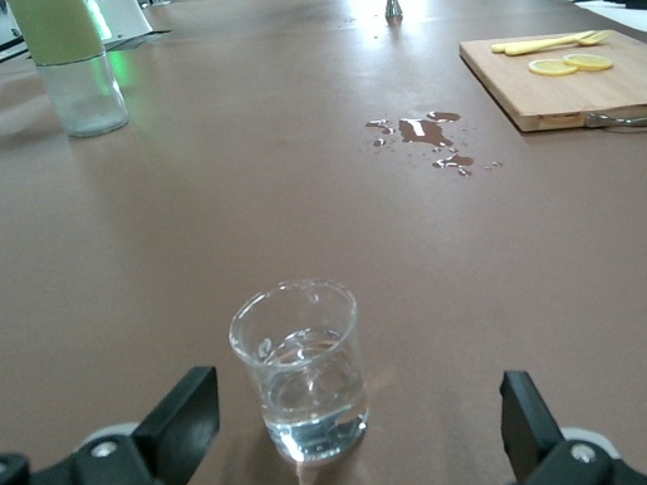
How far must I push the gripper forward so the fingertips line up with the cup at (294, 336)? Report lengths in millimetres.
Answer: 66 mm
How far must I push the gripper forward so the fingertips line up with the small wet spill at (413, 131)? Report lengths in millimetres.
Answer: 343 mm
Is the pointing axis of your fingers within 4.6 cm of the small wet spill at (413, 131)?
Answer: no
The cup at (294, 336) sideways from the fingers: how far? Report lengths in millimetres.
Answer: left: 37 mm
